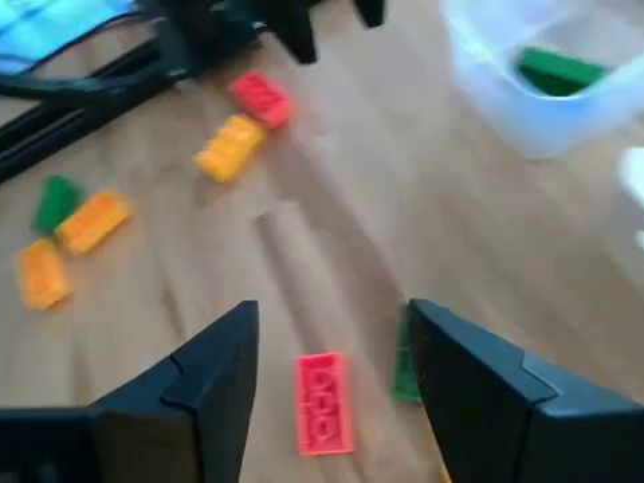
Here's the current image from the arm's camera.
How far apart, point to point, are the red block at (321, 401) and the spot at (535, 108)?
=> 24.7 centimetres
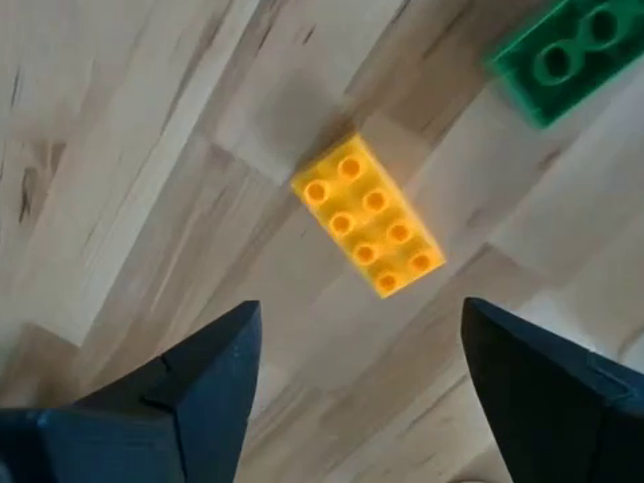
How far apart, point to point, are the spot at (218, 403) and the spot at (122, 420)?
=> 2.9 centimetres
